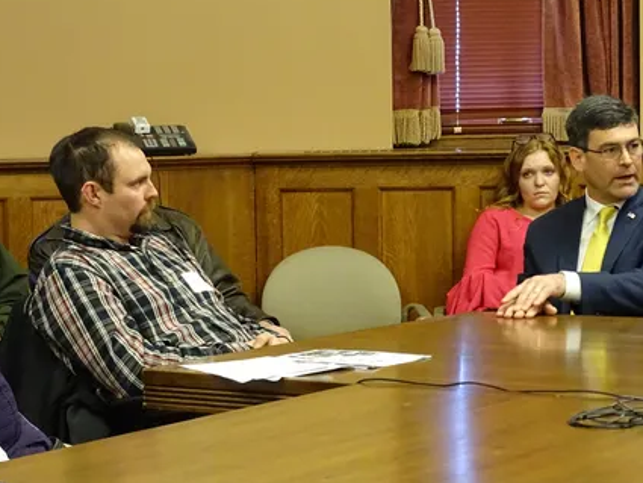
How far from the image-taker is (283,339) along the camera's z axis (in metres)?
4.28

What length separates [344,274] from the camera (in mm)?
5546

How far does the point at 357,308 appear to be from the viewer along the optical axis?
18.1 ft

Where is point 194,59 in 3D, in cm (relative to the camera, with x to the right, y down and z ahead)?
(-55, -79, 637)

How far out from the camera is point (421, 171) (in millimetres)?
6240

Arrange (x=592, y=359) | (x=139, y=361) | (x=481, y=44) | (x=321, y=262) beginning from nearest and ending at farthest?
(x=592, y=359), (x=139, y=361), (x=321, y=262), (x=481, y=44)

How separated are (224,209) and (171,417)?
9.75 feet

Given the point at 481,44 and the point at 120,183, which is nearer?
the point at 120,183

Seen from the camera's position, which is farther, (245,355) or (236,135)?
(236,135)

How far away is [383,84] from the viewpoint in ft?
20.9

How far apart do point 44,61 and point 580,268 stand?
2917mm

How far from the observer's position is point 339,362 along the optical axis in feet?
10.1

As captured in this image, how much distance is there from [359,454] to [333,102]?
14.4 feet

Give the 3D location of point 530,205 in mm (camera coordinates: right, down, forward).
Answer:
(843, -147, 5844)

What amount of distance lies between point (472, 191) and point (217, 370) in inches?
132

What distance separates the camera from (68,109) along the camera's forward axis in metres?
6.29

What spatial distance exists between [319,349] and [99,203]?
0.99m

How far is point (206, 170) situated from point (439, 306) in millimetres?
1153

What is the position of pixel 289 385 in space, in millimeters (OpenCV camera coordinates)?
(-63, 285, 2881)

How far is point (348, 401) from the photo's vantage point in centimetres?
260

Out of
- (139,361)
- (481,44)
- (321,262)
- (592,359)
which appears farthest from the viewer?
(481,44)

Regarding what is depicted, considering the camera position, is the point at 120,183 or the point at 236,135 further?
the point at 236,135

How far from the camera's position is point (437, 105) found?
6.46 meters
